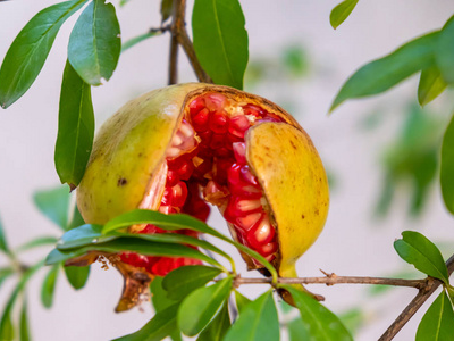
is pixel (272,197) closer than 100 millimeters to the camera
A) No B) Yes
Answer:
A
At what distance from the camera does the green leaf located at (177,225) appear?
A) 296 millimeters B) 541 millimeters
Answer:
A
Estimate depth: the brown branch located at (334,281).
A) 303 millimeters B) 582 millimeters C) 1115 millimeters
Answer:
A
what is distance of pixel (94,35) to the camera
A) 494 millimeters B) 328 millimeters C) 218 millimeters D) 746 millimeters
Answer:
B
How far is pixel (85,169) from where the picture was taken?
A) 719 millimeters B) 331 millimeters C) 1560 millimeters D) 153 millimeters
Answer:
B
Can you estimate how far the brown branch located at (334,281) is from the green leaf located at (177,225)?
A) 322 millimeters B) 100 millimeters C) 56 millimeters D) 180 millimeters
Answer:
C
